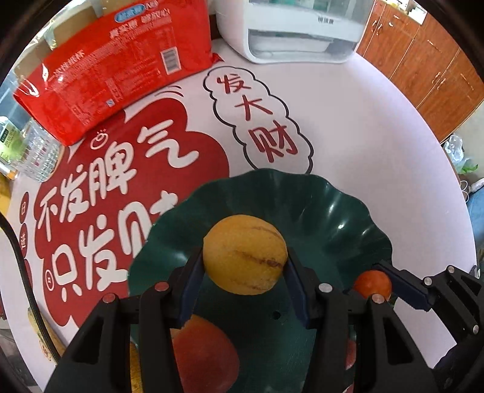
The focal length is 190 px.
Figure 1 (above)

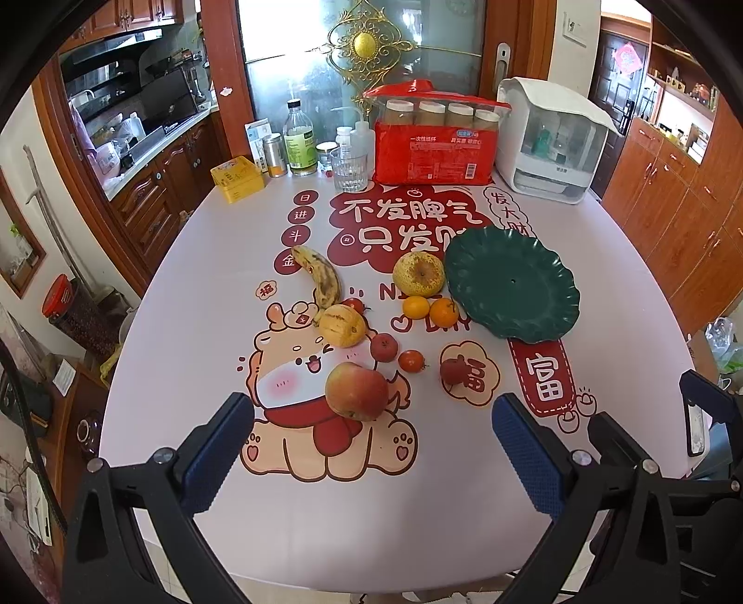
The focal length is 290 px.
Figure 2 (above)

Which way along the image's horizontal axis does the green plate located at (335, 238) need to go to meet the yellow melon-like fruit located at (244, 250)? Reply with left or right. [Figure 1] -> Left
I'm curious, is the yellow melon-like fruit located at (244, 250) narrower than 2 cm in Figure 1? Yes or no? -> No
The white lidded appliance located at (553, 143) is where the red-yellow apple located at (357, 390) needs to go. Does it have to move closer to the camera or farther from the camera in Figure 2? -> Farther
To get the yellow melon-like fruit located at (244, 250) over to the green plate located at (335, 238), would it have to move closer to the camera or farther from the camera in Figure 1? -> Farther
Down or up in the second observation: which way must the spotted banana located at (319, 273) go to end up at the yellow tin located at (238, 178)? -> Up
